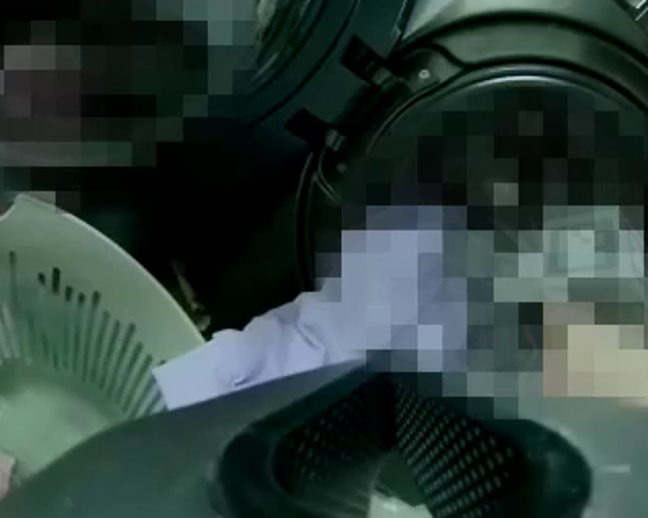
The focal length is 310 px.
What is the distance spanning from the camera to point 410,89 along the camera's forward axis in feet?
0.882

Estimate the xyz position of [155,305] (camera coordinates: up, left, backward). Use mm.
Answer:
(-38, 130, -235)

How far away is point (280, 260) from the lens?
15.97 inches

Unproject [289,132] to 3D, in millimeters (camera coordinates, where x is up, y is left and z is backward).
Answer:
(115, 35, -272)

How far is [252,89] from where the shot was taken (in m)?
0.221

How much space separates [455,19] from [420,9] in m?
0.039

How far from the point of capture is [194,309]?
520 millimetres

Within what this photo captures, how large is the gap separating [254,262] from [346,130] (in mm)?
225

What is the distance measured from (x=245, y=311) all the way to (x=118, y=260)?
259 millimetres

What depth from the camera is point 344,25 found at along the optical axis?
19.8cm

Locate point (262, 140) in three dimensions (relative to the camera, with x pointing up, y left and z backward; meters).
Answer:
(0.106, 0.059, -0.272)

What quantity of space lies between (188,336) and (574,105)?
0.372 metres

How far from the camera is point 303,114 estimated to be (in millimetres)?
258

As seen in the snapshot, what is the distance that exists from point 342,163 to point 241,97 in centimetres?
13.7

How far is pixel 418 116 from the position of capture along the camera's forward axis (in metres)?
0.271

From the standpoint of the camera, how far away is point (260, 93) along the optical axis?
0.227 m

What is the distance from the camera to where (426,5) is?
228 millimetres

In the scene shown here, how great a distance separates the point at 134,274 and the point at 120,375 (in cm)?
14.1
